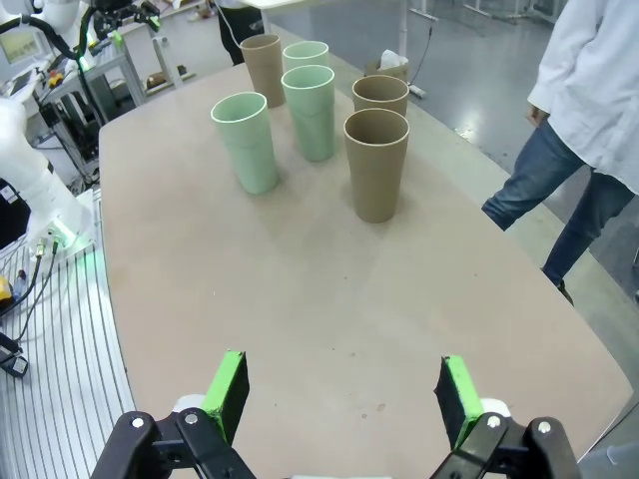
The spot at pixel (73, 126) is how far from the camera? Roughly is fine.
2.07 metres
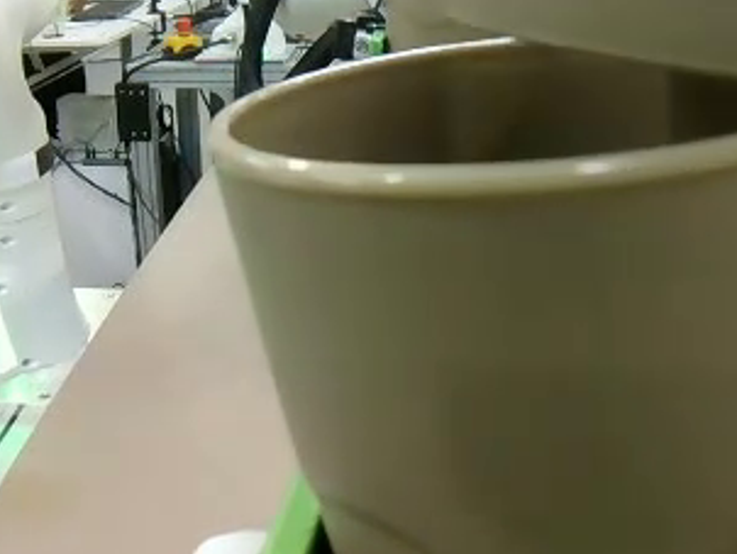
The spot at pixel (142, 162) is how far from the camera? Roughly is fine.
2.50 metres
